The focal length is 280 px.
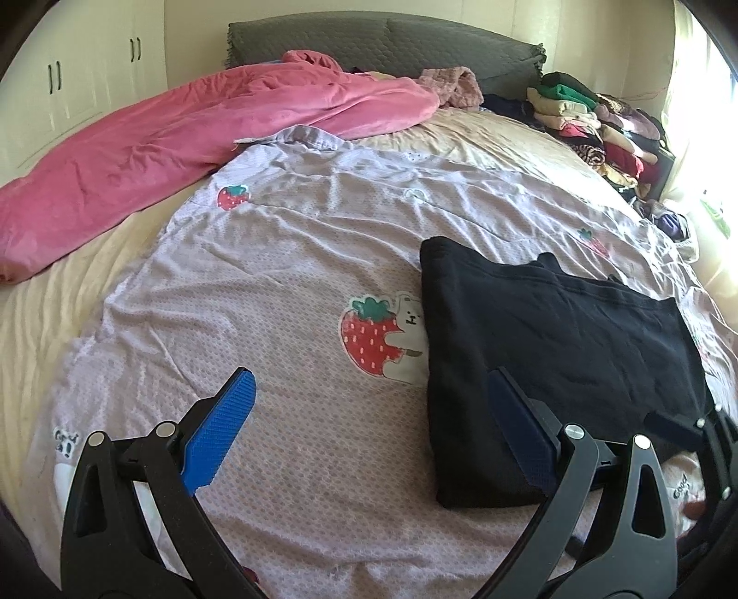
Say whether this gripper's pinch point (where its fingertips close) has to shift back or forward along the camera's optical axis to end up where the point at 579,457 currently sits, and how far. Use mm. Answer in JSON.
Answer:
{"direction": "back", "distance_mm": 77}

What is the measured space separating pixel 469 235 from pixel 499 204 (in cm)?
9.6

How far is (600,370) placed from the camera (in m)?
0.18

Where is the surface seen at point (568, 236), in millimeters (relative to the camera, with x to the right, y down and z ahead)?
(301, -87, 347)

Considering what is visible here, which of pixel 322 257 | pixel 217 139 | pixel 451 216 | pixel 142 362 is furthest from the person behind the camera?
pixel 217 139

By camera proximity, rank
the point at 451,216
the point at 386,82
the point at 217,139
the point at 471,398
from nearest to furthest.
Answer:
the point at 471,398 < the point at 451,216 < the point at 217,139 < the point at 386,82

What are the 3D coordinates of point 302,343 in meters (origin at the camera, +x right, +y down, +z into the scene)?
(-0.051, 0.038, 0.213)

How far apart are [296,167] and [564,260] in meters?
0.45

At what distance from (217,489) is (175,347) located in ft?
0.41

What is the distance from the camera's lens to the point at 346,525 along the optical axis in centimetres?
12.3

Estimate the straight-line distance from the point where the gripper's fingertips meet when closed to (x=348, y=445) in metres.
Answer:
0.07

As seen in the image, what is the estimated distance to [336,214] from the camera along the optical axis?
0.34 m

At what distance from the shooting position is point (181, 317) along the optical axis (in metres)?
0.21

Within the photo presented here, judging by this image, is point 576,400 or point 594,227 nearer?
point 576,400

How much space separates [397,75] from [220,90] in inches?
48.03

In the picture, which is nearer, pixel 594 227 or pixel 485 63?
pixel 594 227

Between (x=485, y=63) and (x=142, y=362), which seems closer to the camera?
(x=142, y=362)

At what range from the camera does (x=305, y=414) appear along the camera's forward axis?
17.5 centimetres

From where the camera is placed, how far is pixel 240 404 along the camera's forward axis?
0.09 m

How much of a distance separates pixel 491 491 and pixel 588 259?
1.175ft

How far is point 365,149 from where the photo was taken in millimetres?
481

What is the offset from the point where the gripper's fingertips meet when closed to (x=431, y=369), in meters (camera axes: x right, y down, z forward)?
(0.041, 0.014, 0.046)

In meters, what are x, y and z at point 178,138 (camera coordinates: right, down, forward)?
(-0.401, -0.328, 0.432)

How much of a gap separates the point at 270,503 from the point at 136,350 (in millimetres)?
178

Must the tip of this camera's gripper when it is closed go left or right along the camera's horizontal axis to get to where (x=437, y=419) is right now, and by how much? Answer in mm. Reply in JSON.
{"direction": "right", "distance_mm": 41}

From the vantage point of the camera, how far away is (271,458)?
152 millimetres

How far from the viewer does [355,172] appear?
1.327 ft
